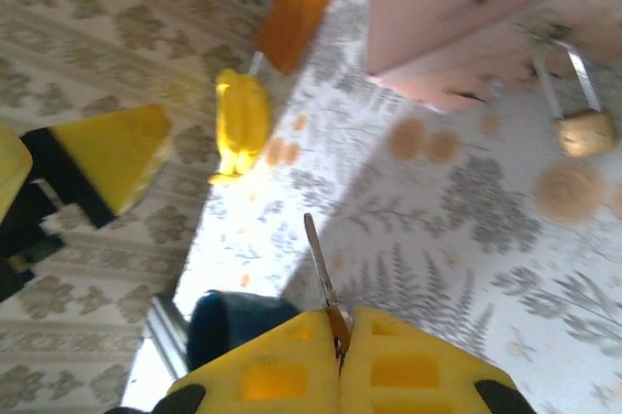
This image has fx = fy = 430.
Q1. Estimate the actual length of the tiny padlock seen at (586, 132). Reply in plain English.
A1. Looks like 2.8 in.

Q2. Where along the depth axis is the tiny padlock seen at (586, 132), counting from the camera? Reply in plain English.
A2. 9.9 in from the camera.

